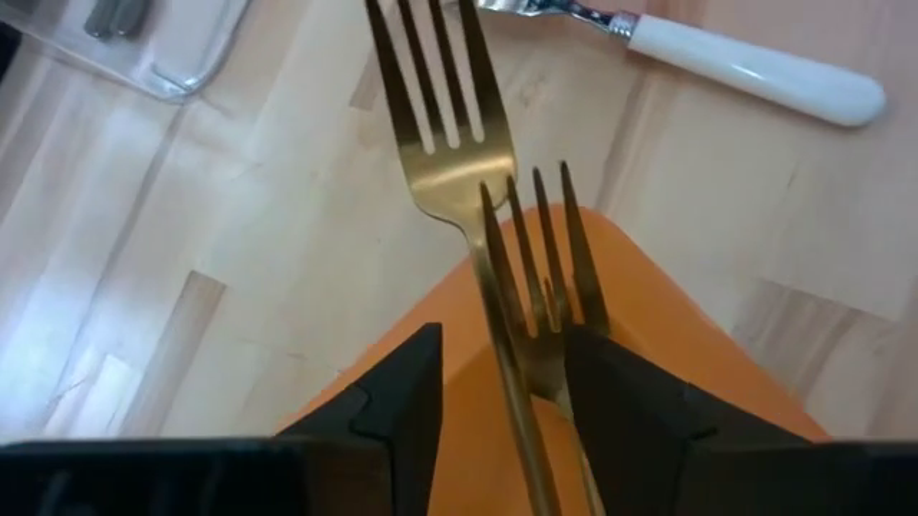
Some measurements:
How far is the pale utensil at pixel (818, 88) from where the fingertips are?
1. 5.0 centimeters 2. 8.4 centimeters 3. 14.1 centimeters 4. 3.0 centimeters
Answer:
3.
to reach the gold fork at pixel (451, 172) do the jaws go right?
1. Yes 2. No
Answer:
2.
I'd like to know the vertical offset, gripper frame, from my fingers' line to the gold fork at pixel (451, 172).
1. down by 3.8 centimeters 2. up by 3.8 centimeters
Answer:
2.
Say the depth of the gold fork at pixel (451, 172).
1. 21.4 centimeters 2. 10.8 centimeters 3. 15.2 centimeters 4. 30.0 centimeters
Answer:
2.
